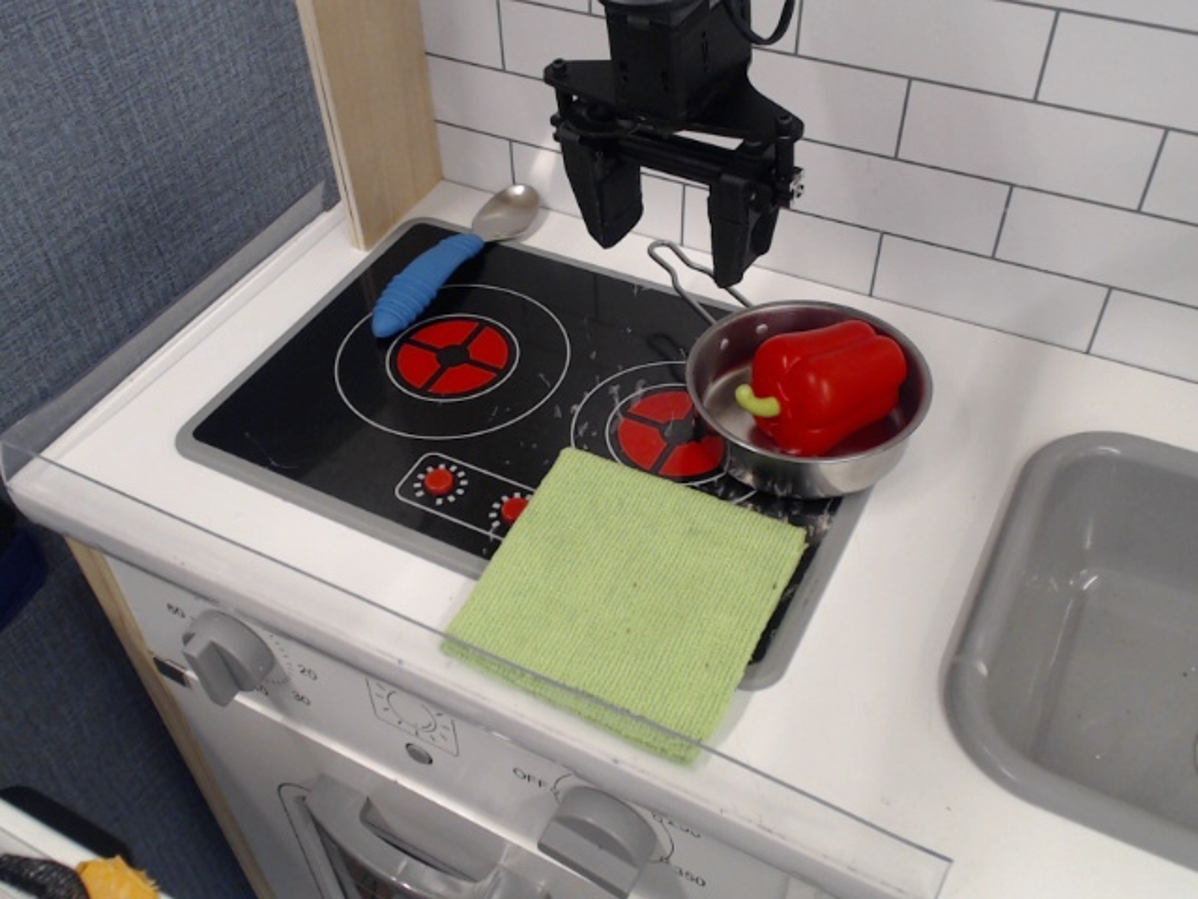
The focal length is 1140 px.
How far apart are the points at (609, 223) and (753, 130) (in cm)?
8.5
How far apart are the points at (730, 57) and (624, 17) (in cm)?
4.5
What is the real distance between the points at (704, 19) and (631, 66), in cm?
2.8
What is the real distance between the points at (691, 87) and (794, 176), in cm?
4.5
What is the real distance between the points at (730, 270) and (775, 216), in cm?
2.6
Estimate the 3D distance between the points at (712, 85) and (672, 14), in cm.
3.9
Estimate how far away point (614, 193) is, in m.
0.435
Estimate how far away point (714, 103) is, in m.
0.384
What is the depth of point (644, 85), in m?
0.377
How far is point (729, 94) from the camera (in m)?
0.387
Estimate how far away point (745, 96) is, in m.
0.385
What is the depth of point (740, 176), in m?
0.380
